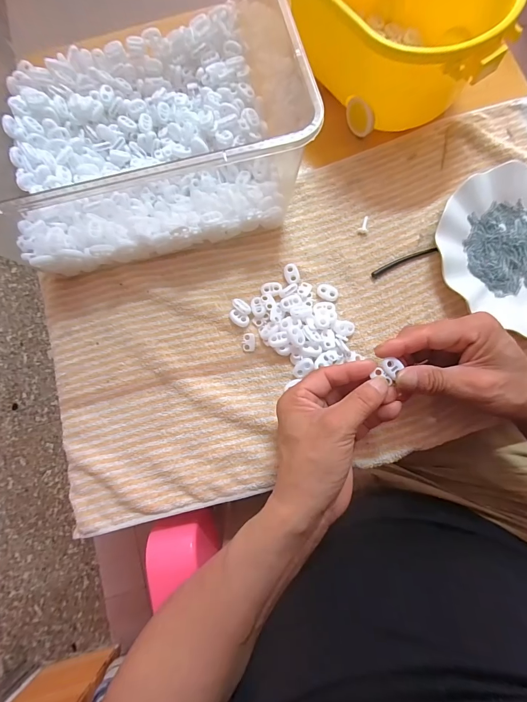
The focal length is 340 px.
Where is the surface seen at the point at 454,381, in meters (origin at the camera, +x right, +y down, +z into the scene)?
(0.148, 0.024, 0.259)

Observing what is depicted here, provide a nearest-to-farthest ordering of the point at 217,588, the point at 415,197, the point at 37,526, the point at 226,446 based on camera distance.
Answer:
the point at 217,588, the point at 226,446, the point at 415,197, the point at 37,526

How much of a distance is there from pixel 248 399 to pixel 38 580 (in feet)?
2.664

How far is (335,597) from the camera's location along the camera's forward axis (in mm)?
270

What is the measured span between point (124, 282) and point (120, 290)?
10 mm

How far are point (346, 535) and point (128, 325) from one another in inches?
11.87

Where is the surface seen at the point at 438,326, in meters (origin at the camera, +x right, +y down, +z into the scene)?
(0.139, -0.019, 0.266)

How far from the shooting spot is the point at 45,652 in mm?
729

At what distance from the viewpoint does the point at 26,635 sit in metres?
0.740

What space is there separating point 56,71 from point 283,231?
314 mm

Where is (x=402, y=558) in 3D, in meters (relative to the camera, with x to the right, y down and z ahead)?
(0.119, 0.178, 0.287)

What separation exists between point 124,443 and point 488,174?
46.1 cm

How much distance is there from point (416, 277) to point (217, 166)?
24.6cm

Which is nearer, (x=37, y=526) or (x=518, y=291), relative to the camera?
(x=518, y=291)

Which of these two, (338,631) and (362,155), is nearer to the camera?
(338,631)

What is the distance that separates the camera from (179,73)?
1.279 feet

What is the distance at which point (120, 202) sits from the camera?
0.358m

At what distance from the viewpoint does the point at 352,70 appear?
13.36 inches

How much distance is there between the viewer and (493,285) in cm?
34.1

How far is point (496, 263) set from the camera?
345 millimetres

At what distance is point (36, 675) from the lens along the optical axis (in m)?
0.691

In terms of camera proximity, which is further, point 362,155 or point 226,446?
point 362,155

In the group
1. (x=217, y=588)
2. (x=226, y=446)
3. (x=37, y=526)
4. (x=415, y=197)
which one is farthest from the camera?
(x=37, y=526)
